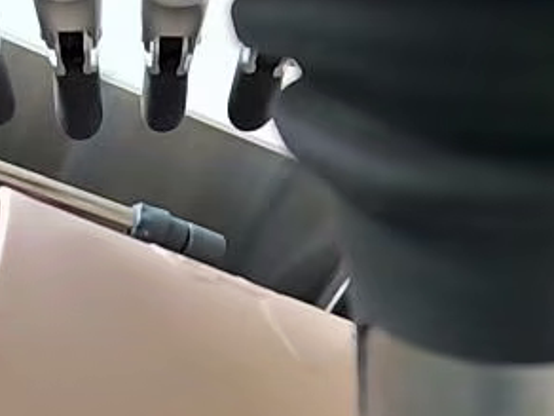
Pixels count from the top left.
### How far is the surface at 196,413 located from the surface at 547,365?
Options: 4 cm | 2 cm | 7 cm
7 cm

### How far is the surface at 126,249 located from the surface at 490,293?
Options: 33 cm | 5 cm | 9 cm | 17 cm
9 cm

### How far is the surface at 429,8 located from the surface at 141,236?
Options: 27 cm | 15 cm
15 cm

### If I'm looking through this camera, how far away is the surface at 429,8?
Options: 5 cm | 3 cm
5 cm

### The surface at 129,302 or the surface at 490,293, farther from camera?
Options: the surface at 490,293 | the surface at 129,302
the surface at 129,302

### What's the z-distance of the surface at 547,365 from the camera?
Options: 10 cm | 4 cm | 6 cm | 3 cm
6 cm

### How far back from the lens is the surface at 126,249?
Options: 13 cm | 3 cm | 7 cm
13 cm

